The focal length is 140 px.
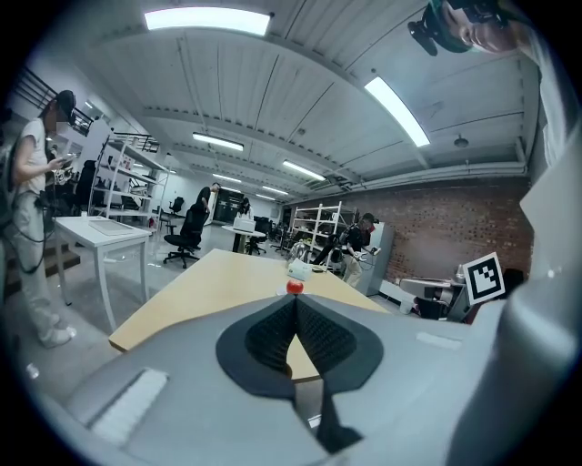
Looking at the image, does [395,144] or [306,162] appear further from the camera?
[306,162]

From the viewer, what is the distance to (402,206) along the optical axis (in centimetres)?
256.3

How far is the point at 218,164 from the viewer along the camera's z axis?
173.90 inches

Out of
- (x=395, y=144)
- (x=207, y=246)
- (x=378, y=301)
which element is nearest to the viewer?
(x=395, y=144)

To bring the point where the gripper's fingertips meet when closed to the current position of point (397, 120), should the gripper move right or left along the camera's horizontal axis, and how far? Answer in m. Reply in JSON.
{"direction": "right", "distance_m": 1.191}

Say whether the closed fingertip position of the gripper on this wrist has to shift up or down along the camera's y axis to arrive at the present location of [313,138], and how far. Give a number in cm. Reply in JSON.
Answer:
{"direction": "up", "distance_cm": 187.4}

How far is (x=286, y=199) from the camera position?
226.61 inches

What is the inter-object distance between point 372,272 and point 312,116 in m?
2.977

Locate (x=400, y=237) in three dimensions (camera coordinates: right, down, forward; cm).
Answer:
(230.7, 17.0, 249.1)

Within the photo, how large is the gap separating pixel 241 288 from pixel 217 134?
362.1cm

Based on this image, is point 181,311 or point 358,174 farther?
point 358,174

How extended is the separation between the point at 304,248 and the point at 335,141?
2430mm

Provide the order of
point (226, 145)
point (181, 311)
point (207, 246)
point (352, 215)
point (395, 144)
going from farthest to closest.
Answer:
point (352, 215) > point (207, 246) > point (226, 145) > point (395, 144) > point (181, 311)

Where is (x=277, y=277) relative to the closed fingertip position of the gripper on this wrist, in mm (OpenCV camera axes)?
(-97, 239, 695)

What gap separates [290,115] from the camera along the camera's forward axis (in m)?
1.907

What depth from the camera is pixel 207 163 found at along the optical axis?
443.3 cm

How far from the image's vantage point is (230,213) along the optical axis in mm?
5305

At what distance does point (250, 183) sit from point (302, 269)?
5.194 meters

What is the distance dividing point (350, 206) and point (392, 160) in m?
1.806

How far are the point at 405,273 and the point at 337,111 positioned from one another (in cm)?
314.7

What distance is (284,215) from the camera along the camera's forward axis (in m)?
5.636

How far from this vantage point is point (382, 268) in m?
2.519

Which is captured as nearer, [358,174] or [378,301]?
[378,301]

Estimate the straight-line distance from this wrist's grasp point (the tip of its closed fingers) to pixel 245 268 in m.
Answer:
0.791

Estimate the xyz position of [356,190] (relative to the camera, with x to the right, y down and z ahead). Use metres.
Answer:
(1.857, -1.111, 3.675)

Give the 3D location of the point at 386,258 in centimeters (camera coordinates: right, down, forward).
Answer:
(197.8, 63.2, 254.9)

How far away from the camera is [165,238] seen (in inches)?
70.16
